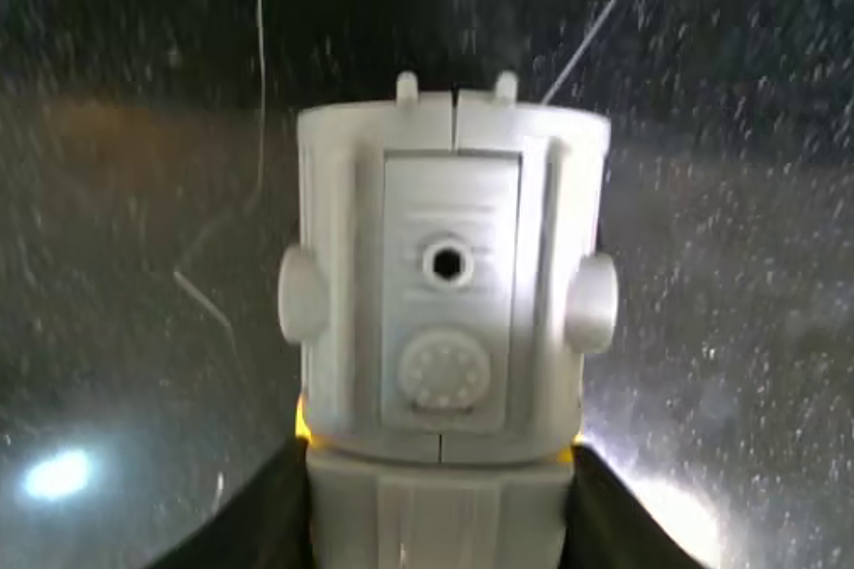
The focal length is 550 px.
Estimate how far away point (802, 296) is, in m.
0.15
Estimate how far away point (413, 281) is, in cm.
7.7
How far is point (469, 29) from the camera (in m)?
0.15
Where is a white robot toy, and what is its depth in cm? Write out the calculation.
Position in the image: (447, 291)
Edges: (289, 342), (610, 342)
Size in pixels = 610 − 289 = 321 px
Real size ≈ 4.7 cm
Depth = focal length × real size / size in pixels = 550 × 4.7 / 321 = 8.1 cm
